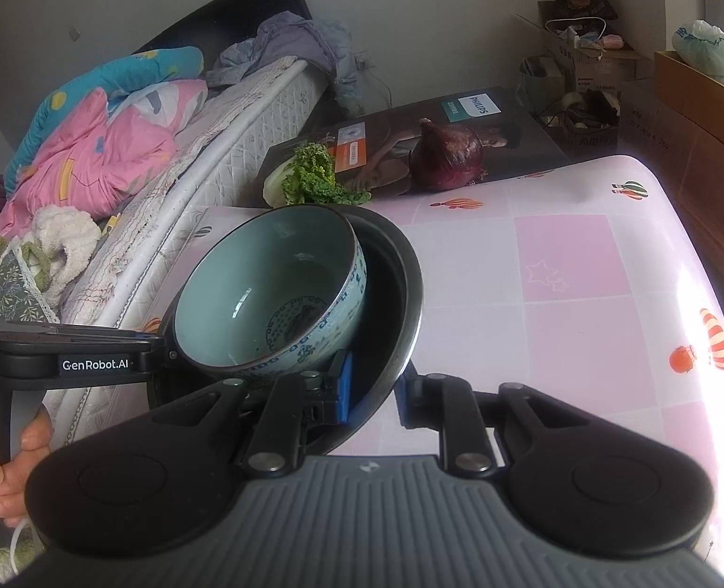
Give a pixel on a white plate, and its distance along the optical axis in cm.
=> I can't answer that: there isn't a white plate in the photo.
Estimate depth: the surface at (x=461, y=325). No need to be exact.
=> 27 cm
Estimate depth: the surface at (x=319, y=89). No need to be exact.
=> 129 cm
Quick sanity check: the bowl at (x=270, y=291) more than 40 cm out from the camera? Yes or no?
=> no
